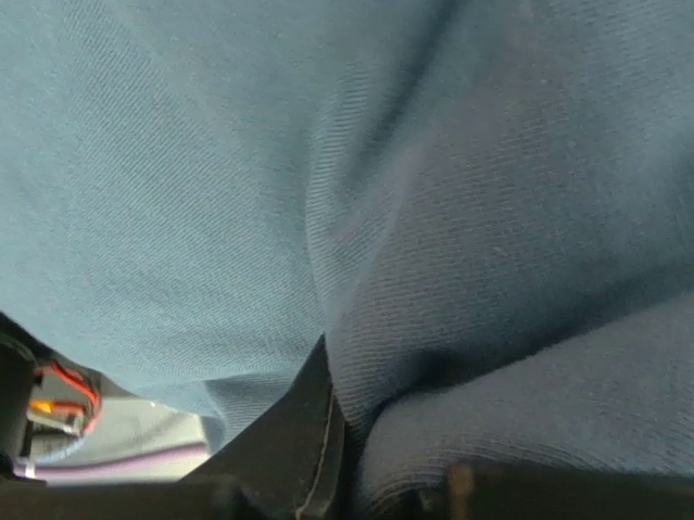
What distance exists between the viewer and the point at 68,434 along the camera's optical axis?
0.374 m

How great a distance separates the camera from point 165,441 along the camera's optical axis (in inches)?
16.59

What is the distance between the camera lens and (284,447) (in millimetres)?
84

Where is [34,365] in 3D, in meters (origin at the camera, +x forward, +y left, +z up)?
(0.329, 0.145, -0.049)

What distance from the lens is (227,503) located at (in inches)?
1.37

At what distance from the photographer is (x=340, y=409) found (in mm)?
98

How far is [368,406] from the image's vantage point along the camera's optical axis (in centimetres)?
9.8

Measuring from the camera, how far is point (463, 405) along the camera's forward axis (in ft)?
0.280

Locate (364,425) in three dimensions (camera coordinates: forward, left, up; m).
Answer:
(0.099, -0.003, -0.023)

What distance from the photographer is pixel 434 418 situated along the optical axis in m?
0.091

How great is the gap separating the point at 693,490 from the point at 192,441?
41.8cm

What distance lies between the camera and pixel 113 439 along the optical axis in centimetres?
41.2

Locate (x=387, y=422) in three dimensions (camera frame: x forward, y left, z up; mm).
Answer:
(93, -5, -22)
